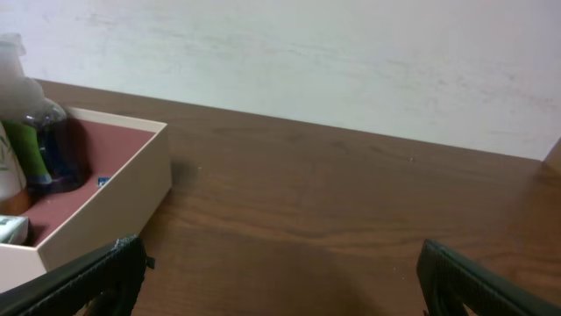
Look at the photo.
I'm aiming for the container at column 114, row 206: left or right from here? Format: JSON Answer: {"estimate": "left"}
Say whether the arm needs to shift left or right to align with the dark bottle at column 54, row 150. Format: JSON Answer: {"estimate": "left"}
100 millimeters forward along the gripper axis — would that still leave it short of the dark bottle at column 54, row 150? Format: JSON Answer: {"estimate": true}
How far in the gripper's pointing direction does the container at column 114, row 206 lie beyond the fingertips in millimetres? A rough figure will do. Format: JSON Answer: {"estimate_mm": 138}
